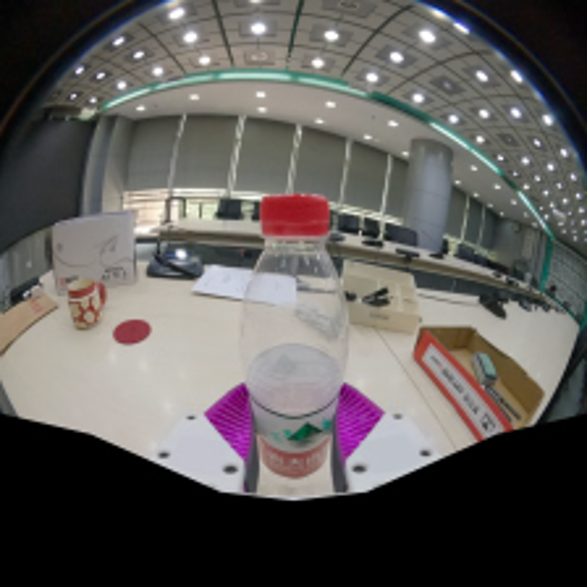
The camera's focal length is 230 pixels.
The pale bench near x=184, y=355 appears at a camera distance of 35.6 cm.
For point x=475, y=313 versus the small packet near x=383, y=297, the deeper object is point x=475, y=313.
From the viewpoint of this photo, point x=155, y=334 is 39.0 cm away.
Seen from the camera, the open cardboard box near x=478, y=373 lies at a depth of 36.1 cm.
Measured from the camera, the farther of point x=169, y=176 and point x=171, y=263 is point x=169, y=176.
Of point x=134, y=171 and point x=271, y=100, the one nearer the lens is point x=271, y=100.
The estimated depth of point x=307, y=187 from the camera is 498.5 cm.
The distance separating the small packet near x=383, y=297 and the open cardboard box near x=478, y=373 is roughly 30.7 cm.
